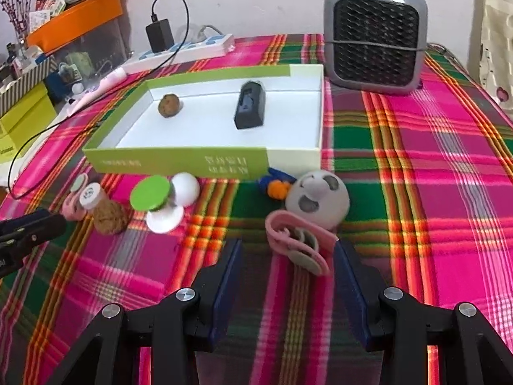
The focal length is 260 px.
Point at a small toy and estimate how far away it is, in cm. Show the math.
Pixel: (319, 198)
Endpoints: (294, 183), (347, 211)
Span in the image = √((347 − 294)² + (211 − 183)²) = 60 px
Physical span ≈ 4.0 cm
Distance from the camera = focal length × physical span / span in the image = 260 × 4.0 / 60 = 17.3 cm
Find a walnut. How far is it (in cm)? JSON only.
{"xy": [109, 215], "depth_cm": 16.3}
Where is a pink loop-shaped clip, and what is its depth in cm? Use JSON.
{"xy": [277, 221], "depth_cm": 15.8}
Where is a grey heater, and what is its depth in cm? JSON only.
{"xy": [375, 24], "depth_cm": 22.3}
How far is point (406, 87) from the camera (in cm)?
26.0
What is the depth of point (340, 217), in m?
0.166
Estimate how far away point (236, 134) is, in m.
0.248
